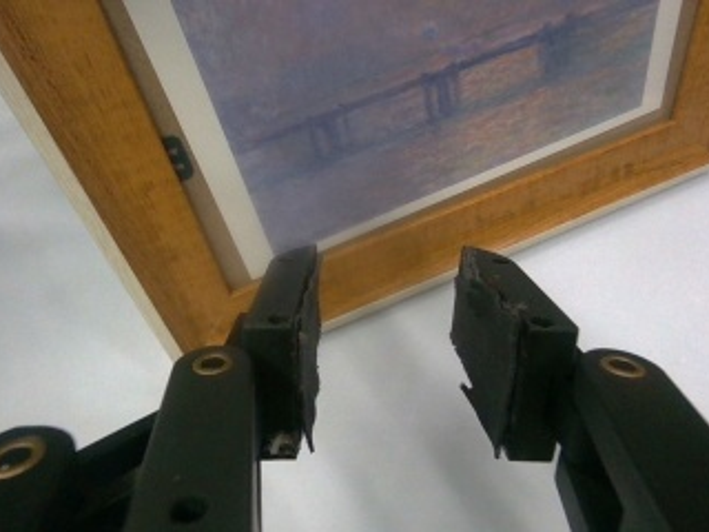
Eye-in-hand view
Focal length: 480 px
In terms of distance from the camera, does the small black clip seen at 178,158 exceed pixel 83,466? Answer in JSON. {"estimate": true}
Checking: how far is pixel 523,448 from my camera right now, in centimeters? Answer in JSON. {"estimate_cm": 7.9}
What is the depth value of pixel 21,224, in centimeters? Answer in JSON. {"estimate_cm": 22.7}
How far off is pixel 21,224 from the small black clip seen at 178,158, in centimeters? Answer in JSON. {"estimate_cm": 14.2}
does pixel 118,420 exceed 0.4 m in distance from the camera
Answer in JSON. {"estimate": false}
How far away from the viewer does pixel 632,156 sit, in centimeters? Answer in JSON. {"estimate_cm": 20.1}
